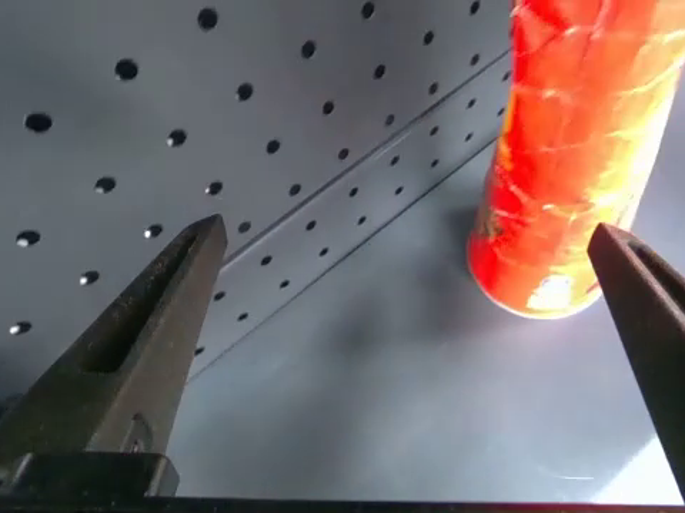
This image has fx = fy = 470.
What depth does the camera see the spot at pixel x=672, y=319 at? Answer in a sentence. Along the camera's viewing axis, the spot at pixel x=672, y=319 is 8.7 cm out.
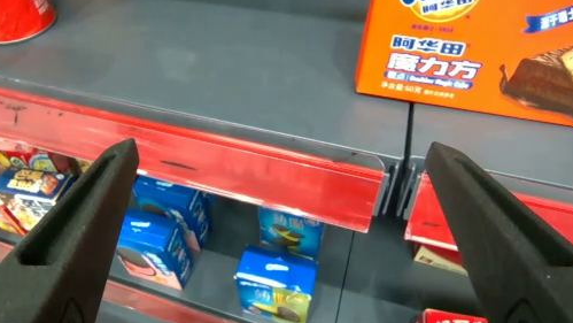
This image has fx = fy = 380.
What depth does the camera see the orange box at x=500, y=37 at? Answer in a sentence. Along the camera's viewing axis, the orange box at x=500, y=37 is 20.4 cm out.
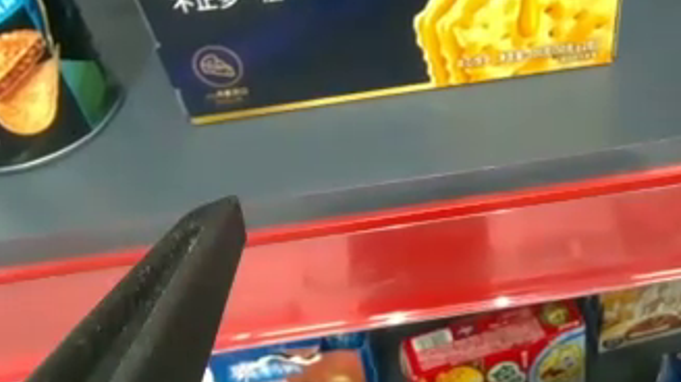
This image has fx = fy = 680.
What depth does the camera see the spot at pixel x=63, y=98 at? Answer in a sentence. Along the camera's viewing axis, the spot at pixel x=63, y=98 is 23.0 cm out.
